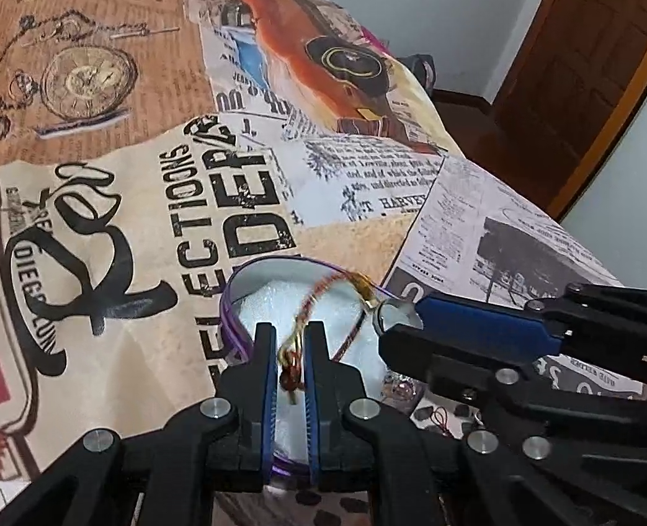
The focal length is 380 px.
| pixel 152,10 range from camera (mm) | 500 |
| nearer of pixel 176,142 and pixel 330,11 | pixel 176,142 |
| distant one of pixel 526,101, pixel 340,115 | pixel 526,101 |
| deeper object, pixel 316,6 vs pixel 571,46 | pixel 571,46 |
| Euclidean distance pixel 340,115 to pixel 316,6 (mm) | 292 |
